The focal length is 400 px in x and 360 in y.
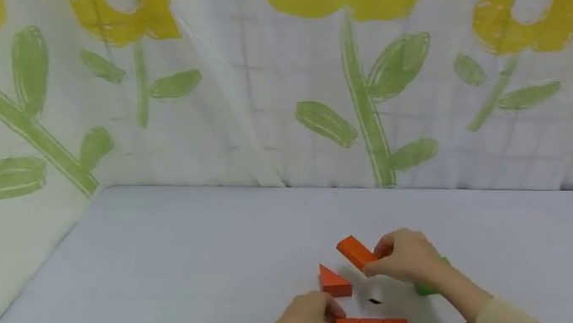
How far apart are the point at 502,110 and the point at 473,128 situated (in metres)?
0.055

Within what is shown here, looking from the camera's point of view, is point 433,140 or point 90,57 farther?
point 433,140

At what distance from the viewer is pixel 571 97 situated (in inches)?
22.91

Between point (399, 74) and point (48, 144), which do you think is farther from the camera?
point (48, 144)

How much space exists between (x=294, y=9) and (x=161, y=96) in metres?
0.263

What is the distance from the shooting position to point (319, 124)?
0.660 meters

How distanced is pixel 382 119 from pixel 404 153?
85 mm

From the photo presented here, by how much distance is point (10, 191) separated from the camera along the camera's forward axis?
0.566 meters

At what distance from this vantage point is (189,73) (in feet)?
2.015

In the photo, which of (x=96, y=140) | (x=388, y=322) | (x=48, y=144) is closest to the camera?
(x=388, y=322)

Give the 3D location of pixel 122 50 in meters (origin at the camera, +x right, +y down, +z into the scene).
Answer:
(-0.240, -0.181, 0.588)

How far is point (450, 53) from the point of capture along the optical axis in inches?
22.27

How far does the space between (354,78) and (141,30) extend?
32.2 cm

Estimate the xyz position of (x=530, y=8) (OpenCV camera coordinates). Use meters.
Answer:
(0.336, -0.231, 0.500)

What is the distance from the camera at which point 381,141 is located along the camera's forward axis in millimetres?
673

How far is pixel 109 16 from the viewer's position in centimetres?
55.4

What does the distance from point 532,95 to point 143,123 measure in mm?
629

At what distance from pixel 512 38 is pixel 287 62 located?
0.331m

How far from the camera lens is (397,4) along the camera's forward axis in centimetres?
51.4

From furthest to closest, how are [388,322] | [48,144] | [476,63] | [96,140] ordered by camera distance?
[96,140] → [48,144] → [476,63] → [388,322]

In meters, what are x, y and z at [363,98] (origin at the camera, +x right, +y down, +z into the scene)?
(0.124, -0.112, 0.624)

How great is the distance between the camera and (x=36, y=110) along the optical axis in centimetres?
61.4
